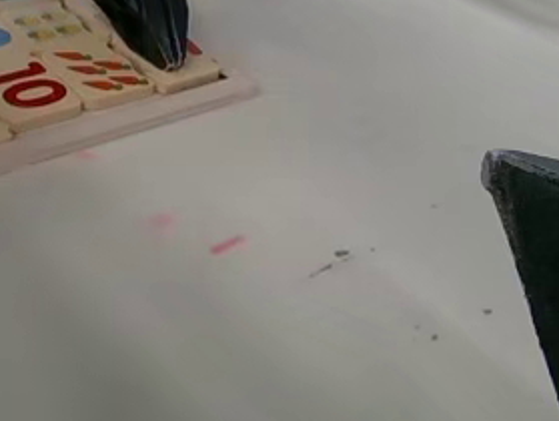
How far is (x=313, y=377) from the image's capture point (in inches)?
7.31

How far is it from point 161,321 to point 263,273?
3.3 centimetres

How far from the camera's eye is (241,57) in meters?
0.295

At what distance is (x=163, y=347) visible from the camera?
182mm

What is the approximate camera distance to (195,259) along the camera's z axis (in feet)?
0.680

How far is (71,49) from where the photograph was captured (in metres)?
0.269

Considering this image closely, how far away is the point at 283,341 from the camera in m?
0.192

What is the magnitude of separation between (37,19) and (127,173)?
91mm

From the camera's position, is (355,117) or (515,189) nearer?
(515,189)

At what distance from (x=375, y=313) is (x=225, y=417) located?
53 mm

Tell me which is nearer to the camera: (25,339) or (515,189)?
(515,189)

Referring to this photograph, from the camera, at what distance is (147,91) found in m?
0.259

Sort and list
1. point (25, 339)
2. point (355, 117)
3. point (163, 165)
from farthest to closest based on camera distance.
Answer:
point (355, 117) > point (163, 165) > point (25, 339)

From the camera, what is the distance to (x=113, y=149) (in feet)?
0.775

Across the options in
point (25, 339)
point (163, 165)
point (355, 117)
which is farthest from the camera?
point (355, 117)

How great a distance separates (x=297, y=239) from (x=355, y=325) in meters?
0.032

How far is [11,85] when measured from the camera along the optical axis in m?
0.244

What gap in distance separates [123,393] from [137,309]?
25 mm

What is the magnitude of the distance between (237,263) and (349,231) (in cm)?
3.7

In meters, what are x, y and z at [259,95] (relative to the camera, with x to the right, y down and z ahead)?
(-0.008, -0.041, 0.277)

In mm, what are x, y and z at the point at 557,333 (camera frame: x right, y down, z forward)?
(30, 13, 95)

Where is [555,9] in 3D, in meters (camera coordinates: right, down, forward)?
(0.126, -0.093, 0.379)

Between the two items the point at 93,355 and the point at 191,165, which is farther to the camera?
the point at 191,165
